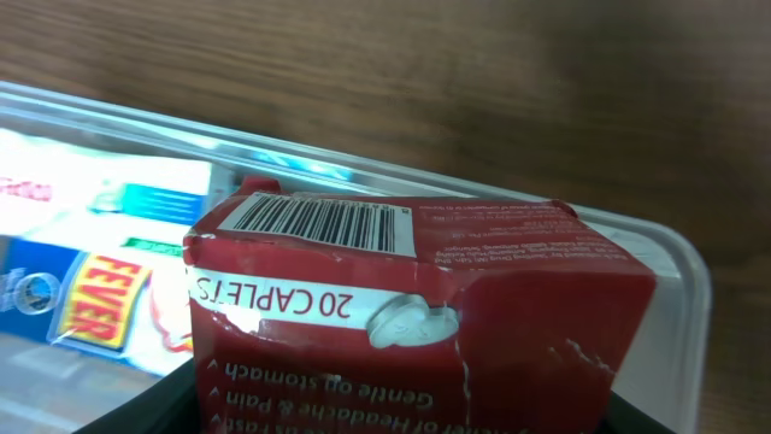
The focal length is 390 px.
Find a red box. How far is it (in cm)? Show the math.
Pixel: (416, 315)
Edges: (190, 306), (646, 306)
Span in pixels = 646 - 190 = 456 px
Actual span ≈ 6.6 cm
Distance = focal length × actual span / span in pixels = 390 × 6.6 / 456 = 5.6 cm
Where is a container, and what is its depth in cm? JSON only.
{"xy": [657, 385], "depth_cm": 20.5}
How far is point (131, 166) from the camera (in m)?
0.172
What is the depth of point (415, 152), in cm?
22.7
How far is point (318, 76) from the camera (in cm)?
23.7
